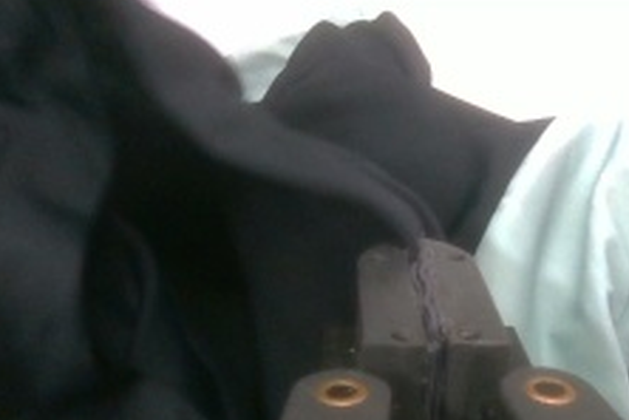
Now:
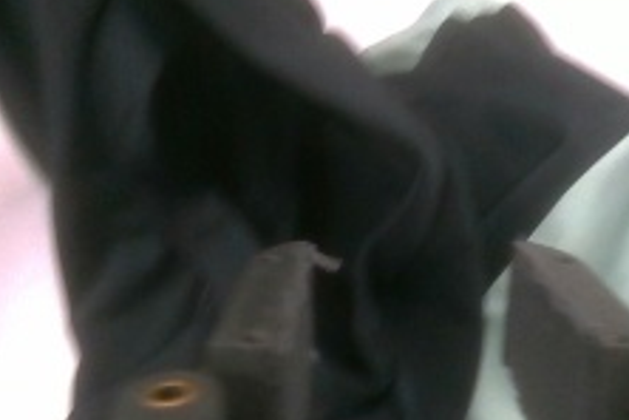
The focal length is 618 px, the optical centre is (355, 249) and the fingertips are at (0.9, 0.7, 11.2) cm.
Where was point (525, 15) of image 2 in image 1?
[400, 28]
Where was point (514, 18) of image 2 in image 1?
[387, 29]
